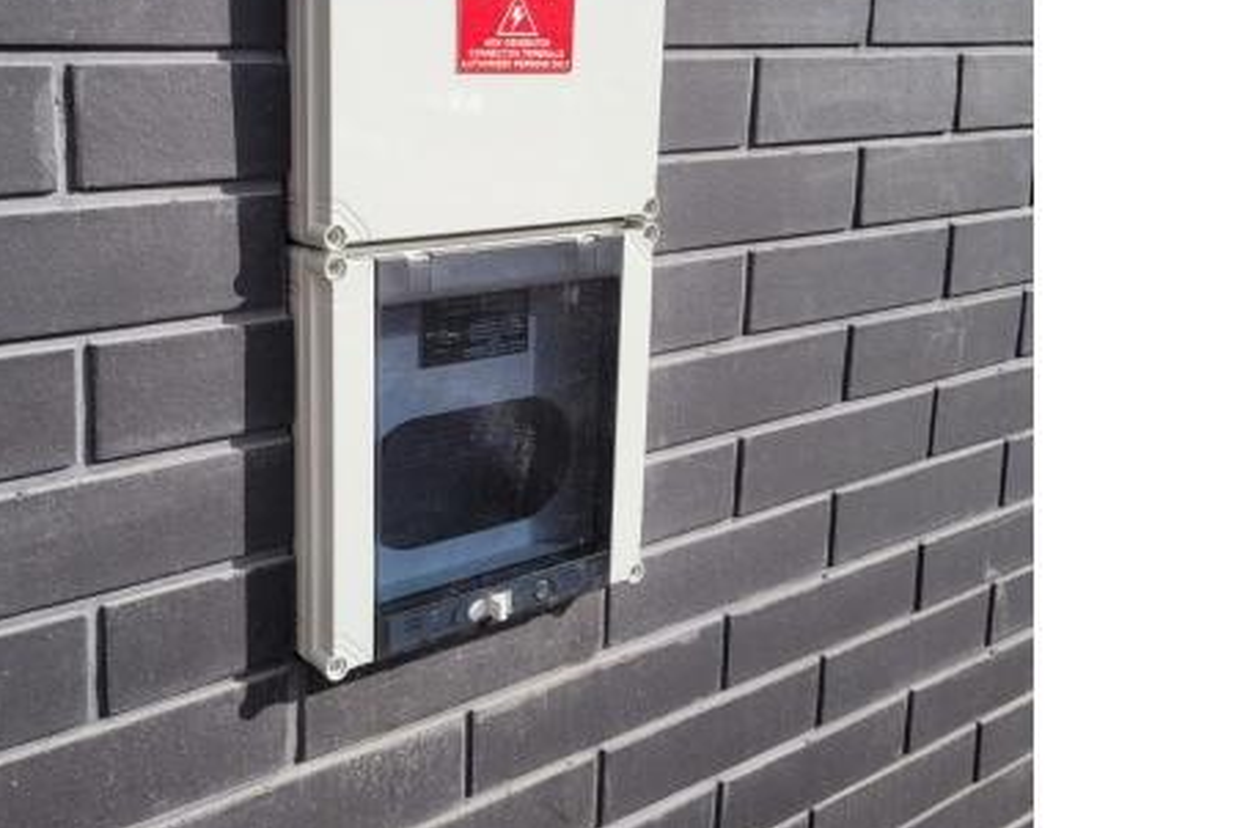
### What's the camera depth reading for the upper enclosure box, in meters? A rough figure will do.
1.06 metres, roughly.

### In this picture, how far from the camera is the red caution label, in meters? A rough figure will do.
The red caution label sits about 1.08 metres away.

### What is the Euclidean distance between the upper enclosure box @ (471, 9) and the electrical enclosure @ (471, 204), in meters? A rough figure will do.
About 0.12 metres.

